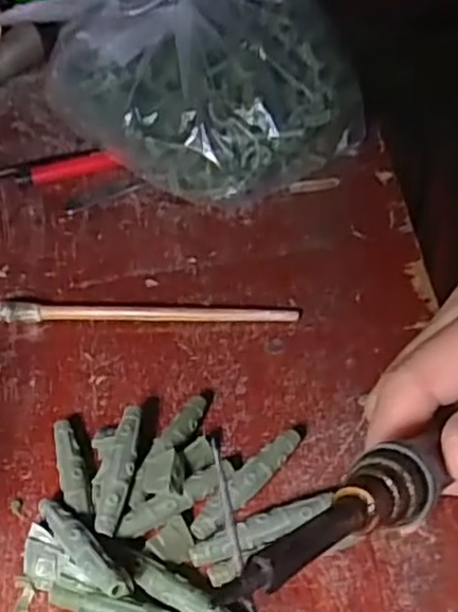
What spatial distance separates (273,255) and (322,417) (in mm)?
101

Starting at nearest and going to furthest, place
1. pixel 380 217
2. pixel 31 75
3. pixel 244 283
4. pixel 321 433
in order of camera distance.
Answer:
pixel 321 433, pixel 244 283, pixel 380 217, pixel 31 75

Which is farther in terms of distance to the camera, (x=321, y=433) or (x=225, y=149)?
(x=225, y=149)

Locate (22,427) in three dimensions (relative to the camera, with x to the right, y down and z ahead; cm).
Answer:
(-8.9, 5.1, 28.7)

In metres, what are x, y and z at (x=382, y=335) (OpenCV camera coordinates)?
(0.066, 0.015, 0.318)

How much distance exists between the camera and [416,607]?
22.6 cm

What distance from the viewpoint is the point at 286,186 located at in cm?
39.1

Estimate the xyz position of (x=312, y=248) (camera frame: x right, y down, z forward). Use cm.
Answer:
(3.9, -2.5, 36.0)

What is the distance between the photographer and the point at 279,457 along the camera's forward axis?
0.858 feet

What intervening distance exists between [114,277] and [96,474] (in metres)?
0.121

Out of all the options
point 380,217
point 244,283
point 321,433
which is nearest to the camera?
point 321,433

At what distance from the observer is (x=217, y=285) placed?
34.5cm

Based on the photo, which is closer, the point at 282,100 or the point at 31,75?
the point at 282,100

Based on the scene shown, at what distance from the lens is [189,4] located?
378 millimetres

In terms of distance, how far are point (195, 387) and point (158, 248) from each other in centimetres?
9.3

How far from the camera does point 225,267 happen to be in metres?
0.352

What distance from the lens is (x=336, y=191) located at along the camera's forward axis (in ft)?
1.293

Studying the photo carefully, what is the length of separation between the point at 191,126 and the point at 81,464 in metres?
0.176

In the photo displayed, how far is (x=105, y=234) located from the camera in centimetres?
37.5

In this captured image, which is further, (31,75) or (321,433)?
(31,75)

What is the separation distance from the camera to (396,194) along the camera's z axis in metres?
0.392

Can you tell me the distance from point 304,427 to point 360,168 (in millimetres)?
174

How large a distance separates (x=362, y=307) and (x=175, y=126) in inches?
5.04
